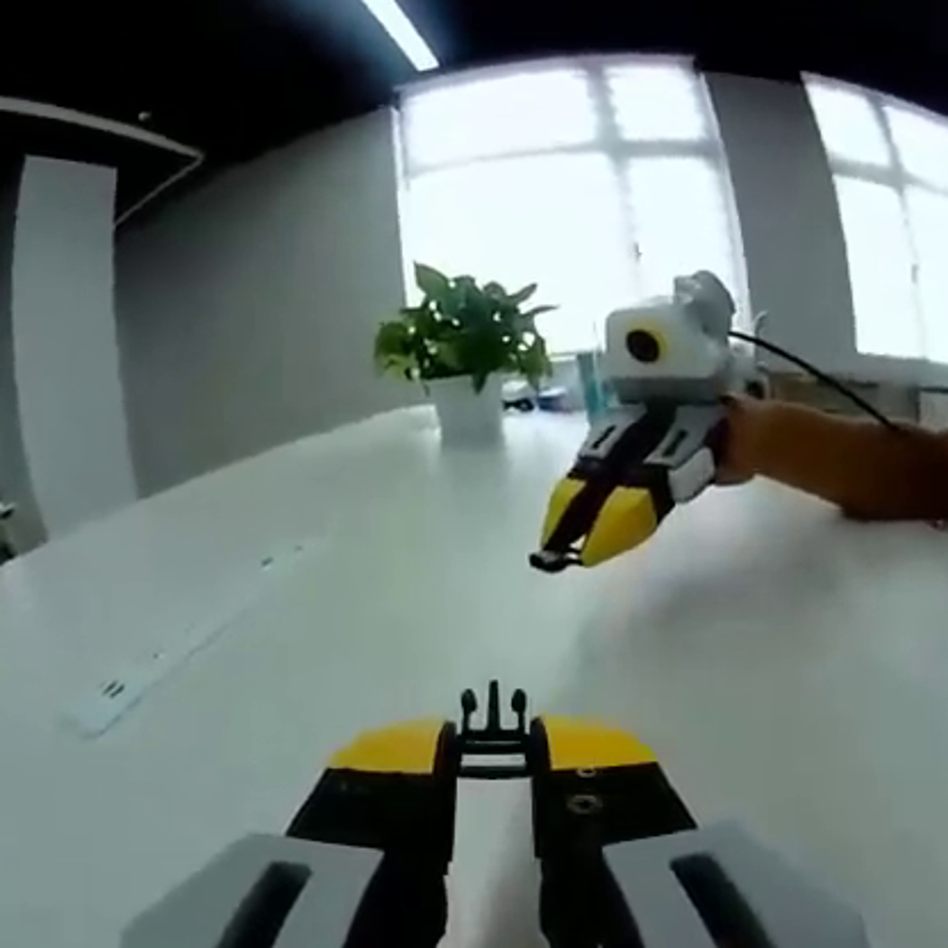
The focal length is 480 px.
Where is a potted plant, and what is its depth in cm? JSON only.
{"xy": [469, 333], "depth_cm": 85.3}
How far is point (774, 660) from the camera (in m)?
0.207
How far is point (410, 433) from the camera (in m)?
1.165
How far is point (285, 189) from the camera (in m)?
2.192
